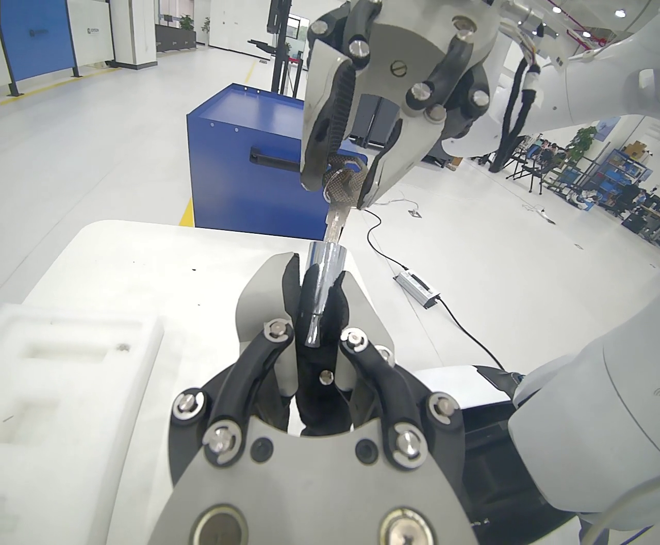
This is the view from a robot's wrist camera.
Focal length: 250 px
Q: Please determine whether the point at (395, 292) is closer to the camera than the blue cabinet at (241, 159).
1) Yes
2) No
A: 2)
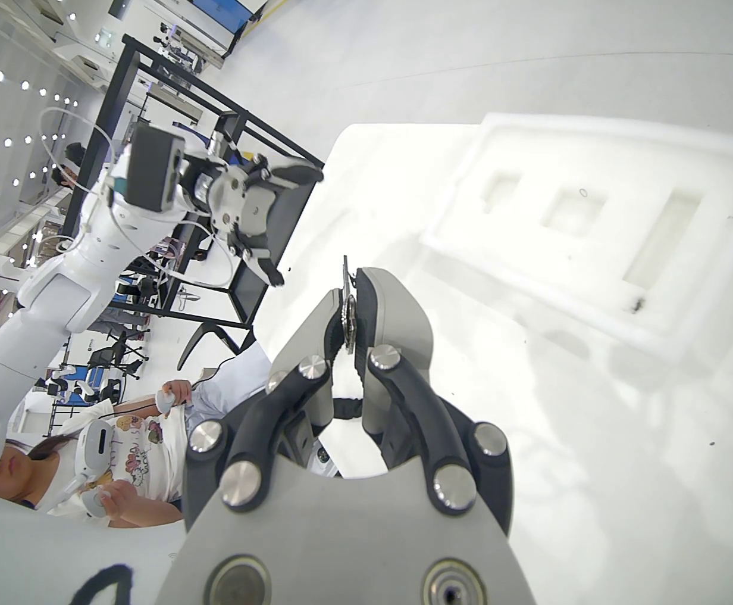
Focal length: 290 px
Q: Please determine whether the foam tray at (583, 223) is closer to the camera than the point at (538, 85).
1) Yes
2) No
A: 1)
